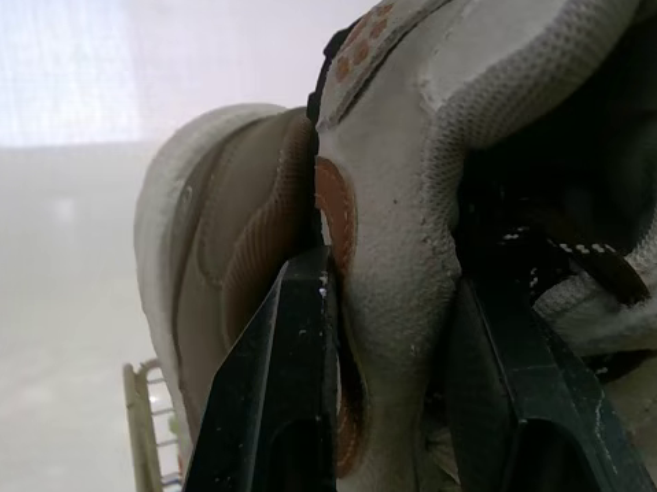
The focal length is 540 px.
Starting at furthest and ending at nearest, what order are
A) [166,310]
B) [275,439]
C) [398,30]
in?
[166,310] → [398,30] → [275,439]

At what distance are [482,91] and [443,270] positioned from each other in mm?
25

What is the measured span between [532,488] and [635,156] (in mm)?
52

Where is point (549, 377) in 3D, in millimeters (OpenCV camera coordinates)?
(27, 16, 65)

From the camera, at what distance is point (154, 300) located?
0.16 metres

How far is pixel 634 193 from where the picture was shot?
3.29 inches

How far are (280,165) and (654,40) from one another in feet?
0.22

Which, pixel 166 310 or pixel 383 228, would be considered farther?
pixel 166 310

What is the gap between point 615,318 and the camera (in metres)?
0.07

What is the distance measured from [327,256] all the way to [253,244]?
0.088ft

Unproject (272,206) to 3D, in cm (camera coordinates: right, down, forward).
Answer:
(-1.1, -0.8, 10.7)

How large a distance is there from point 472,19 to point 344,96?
0.03 meters

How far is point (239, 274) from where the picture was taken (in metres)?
0.11

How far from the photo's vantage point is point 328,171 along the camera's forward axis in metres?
0.09

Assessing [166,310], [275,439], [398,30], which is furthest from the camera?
[166,310]

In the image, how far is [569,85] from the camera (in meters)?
0.07

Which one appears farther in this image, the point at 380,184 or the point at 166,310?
the point at 166,310

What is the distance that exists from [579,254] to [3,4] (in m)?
0.80

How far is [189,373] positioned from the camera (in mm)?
139

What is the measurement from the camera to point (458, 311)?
0.08m

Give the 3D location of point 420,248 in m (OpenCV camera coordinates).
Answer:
(0.013, 0.000, 0.075)

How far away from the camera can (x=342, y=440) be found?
92 millimetres
